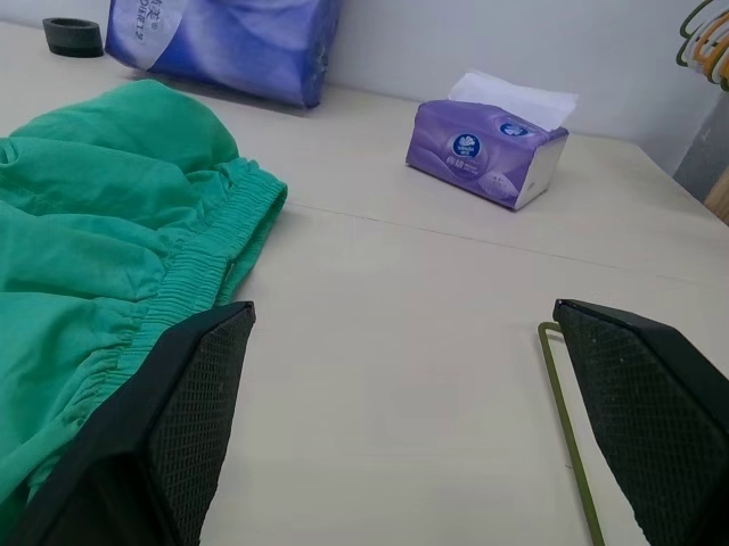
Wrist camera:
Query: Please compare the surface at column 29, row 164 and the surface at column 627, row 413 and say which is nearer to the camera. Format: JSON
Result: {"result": "surface at column 627, row 413"}
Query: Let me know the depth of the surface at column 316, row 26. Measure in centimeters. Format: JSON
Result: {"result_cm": 50.1}
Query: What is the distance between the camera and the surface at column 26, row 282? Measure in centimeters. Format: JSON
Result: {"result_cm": 19.2}
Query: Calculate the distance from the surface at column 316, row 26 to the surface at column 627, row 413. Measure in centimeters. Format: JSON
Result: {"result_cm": 52.8}
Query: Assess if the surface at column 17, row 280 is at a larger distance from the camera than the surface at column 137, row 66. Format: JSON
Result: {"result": false}
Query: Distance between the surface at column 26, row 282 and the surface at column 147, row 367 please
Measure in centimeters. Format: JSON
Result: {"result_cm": 16.7}
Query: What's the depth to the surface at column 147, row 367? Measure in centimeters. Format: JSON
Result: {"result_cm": 6.8}
